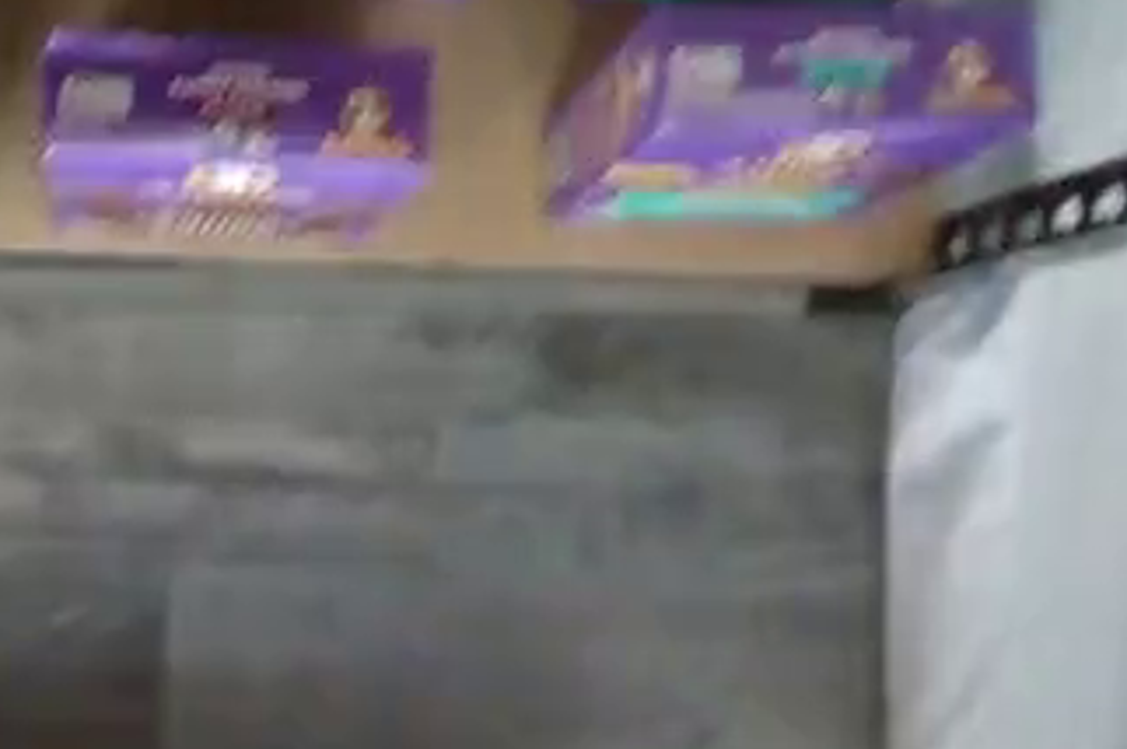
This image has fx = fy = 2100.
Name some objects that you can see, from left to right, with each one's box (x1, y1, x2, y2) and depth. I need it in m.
purple snack box: [42, 28, 430, 238]; 0.753 m
purple snack box: [550, 7, 1036, 220]; 0.770 m

